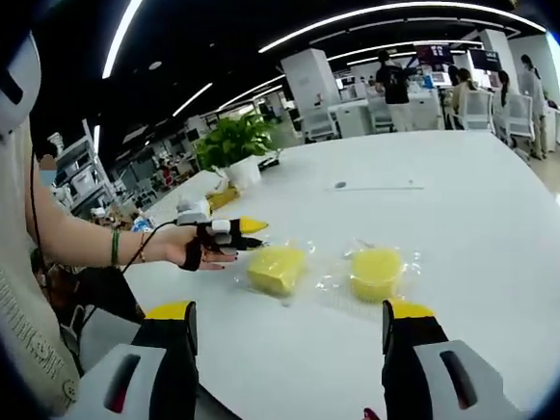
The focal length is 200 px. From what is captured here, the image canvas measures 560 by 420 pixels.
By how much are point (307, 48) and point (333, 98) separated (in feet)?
5.524

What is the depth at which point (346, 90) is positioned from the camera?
489.2cm

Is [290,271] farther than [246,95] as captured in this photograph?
No

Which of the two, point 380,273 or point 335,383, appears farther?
point 380,273

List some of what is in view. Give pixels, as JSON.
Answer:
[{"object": "cream knitted sleeve", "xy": [8, 284]}]

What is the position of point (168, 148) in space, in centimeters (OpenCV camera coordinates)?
(-354.3, -194.0, 553.8)

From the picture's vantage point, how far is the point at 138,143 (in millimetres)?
4893

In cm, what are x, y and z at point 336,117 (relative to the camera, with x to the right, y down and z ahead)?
(89.5, -149.6, 292.7)

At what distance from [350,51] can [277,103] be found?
3.016 metres

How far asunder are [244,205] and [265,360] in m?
0.570

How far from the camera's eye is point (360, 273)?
0.870ft

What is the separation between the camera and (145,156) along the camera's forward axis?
200.48 inches

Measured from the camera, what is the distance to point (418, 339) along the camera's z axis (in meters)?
0.058

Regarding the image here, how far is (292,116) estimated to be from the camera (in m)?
5.263

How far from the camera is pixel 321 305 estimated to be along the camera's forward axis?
0.284m

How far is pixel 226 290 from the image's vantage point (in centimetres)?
38.9

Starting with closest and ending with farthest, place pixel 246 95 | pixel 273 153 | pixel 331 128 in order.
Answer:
pixel 273 153 → pixel 331 128 → pixel 246 95

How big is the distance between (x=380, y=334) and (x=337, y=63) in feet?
23.247
